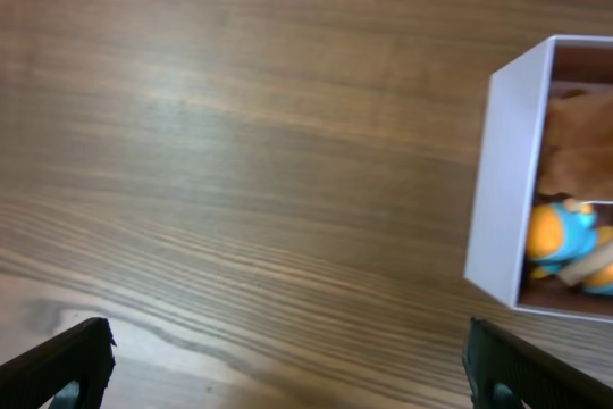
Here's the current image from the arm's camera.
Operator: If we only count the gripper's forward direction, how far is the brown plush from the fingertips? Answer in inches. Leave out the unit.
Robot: 7.2
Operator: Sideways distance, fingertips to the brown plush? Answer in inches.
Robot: 8.7 to the right
